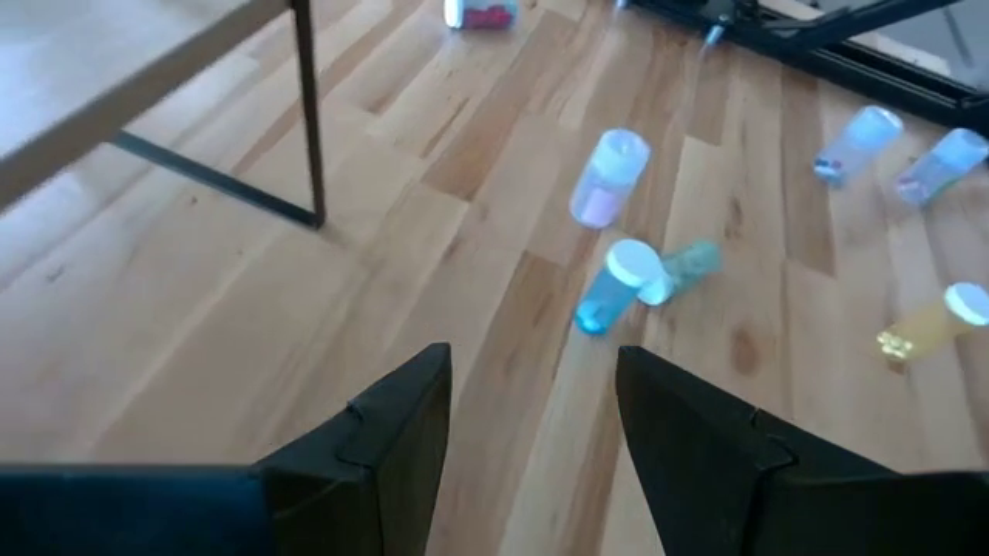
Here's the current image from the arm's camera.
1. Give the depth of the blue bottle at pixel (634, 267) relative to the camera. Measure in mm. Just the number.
251
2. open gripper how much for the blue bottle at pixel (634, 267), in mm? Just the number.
23
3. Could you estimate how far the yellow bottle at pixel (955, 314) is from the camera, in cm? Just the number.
29.2
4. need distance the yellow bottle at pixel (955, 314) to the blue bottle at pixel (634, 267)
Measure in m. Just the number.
0.208
